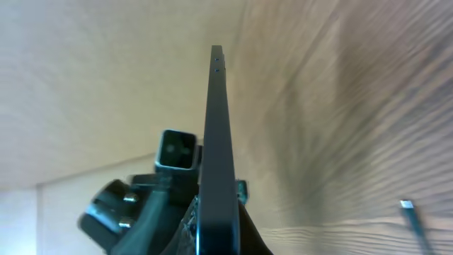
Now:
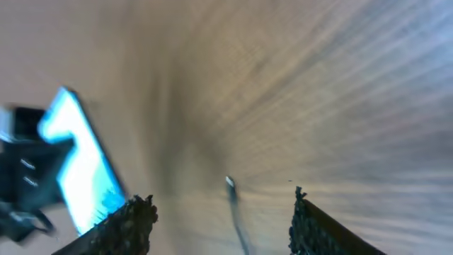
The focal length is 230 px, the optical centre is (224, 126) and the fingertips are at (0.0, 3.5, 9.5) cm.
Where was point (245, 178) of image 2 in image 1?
[432, 197]
